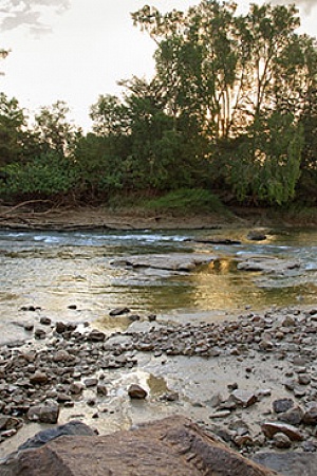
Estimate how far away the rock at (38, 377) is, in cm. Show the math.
Edges: (30, 378), (48, 378)
Real span ≈ 16.6 cm
Span in pixels = 48 − 30 = 18 px
Focal length ≈ 420 px
Depth = focal length × real span / span in pixels = 420 × 16.6 / 18 = 387.3 cm
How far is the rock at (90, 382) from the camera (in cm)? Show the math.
Edges: (83, 382), (98, 382)
Real span ≈ 13.4 cm
Span in pixels = 98 − 83 = 15 px
Depth = focal length × real span / span in pixels = 420 × 13.4 / 15 = 375.2 cm
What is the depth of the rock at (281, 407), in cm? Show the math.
Edges: (272, 405), (293, 405)
Real span ≈ 17.0 cm
Span in pixels = 293 − 272 = 21 px
Depth = focal length × real span / span in pixels = 420 × 17.0 / 21 = 340.0 cm
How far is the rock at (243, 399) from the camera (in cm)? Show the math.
Edges: (231, 393), (256, 402)
Real span ≈ 22.4 cm
Span in pixels = √((256 − 231)² + (402 − 393)²) = 27 px
Depth = focal length × real span / span in pixels = 420 × 22.4 / 27 = 348.4 cm
